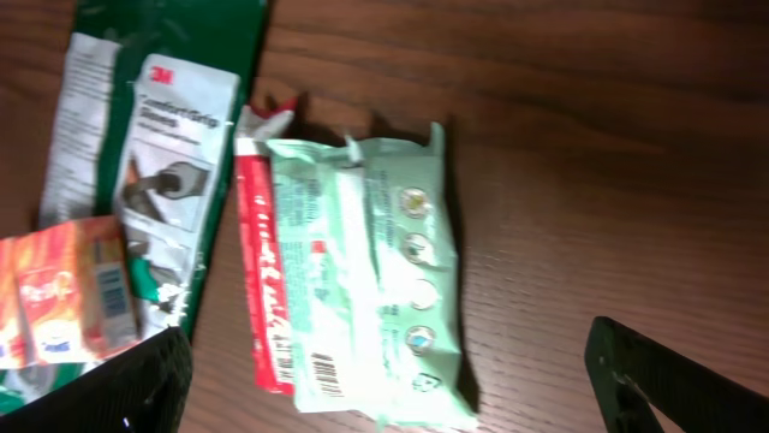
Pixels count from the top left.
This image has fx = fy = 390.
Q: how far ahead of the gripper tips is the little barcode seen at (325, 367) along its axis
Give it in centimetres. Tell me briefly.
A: 5 cm ahead.
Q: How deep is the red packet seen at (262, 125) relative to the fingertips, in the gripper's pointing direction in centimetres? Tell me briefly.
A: About 11 cm, forward only.
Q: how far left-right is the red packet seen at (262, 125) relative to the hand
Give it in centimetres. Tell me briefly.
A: Roughly 5 cm left for the red packet seen at (262, 125).
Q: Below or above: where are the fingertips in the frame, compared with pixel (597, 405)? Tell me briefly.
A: The fingertips appear above pixel (597, 405) in the frame.
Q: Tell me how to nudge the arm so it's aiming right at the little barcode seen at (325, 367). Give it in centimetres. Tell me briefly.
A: Shift it 2 cm left and 6 cm down.
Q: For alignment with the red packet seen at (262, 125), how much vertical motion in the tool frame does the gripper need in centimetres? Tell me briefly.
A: Go 3 cm up.
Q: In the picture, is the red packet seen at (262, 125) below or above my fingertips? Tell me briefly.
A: In the picture, the red packet seen at (262, 125) is above the fingertips.
